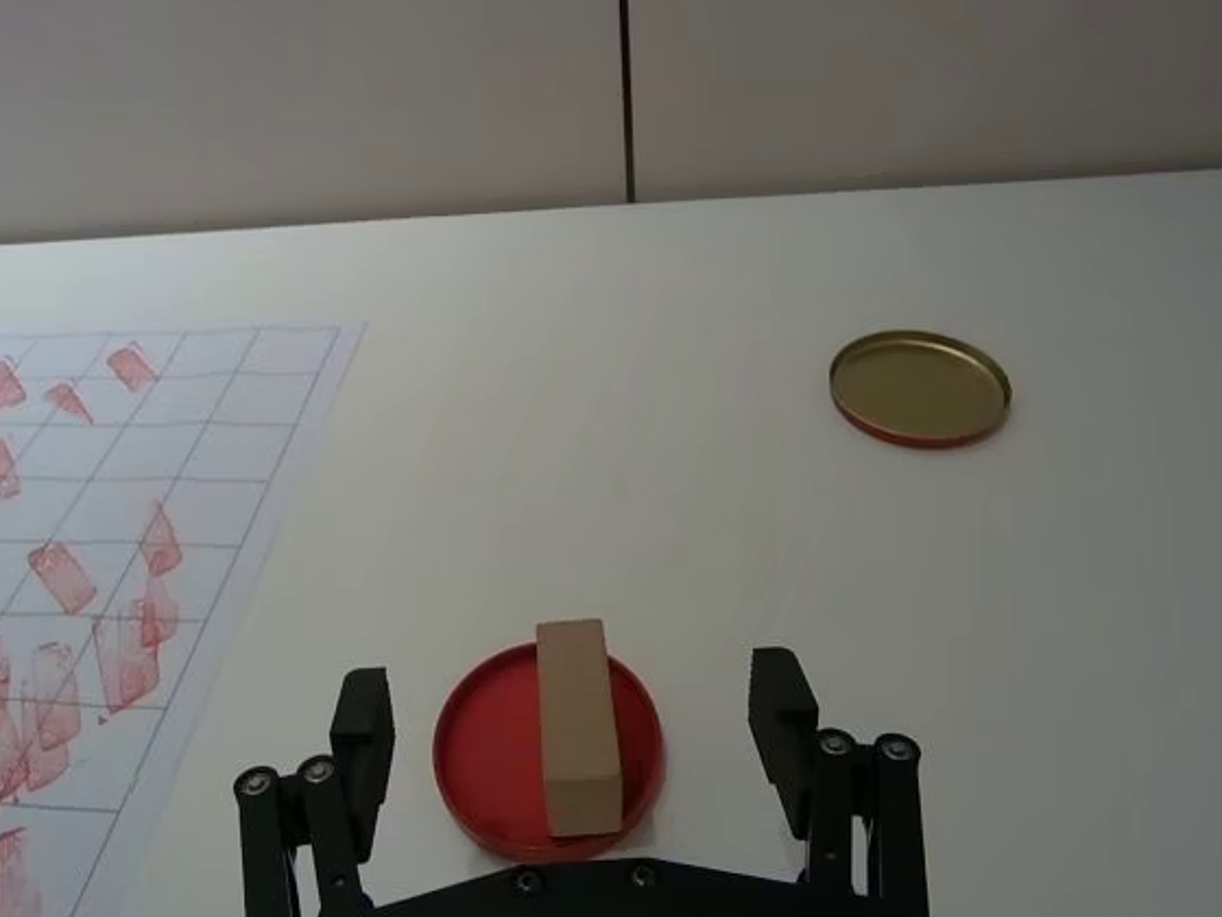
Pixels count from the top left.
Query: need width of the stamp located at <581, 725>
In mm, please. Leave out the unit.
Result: 19
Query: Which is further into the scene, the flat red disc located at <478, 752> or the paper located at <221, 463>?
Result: paper
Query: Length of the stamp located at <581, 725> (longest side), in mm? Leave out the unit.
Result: 54
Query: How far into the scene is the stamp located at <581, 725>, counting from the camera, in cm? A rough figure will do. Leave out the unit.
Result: 21
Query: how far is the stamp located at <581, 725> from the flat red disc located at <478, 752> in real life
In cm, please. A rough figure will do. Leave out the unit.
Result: 5
